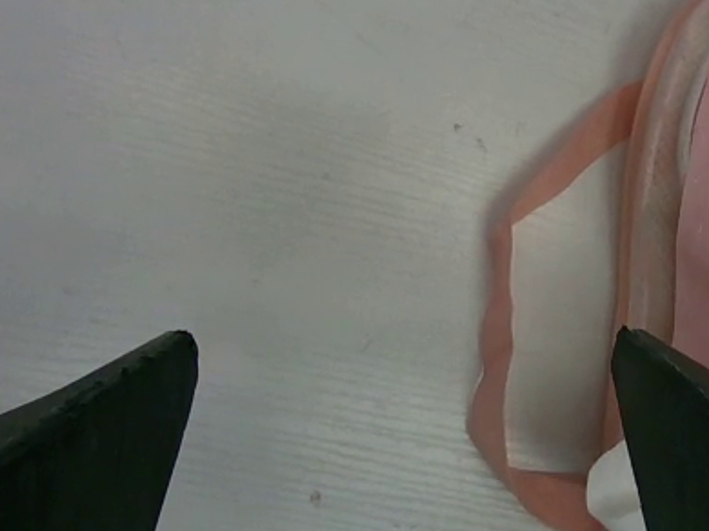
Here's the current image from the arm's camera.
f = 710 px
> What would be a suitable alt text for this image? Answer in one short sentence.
Pink strap-like item on a pale surface, seen between dark gripper fingers.
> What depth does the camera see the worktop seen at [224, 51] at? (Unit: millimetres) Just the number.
267
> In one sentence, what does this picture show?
It shows a close view of a whitish surface with a pinkish, strap-like item at the right edge and a dark gripper finger in each lower corner.
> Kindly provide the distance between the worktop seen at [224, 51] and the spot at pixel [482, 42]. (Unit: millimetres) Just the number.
100
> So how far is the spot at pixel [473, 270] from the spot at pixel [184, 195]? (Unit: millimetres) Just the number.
113
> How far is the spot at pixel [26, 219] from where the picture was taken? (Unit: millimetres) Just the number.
263
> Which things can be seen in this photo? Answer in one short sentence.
A pale surface, two dark gripper fingers, and a pink item with a loop of strap and a bit of white material are in view.
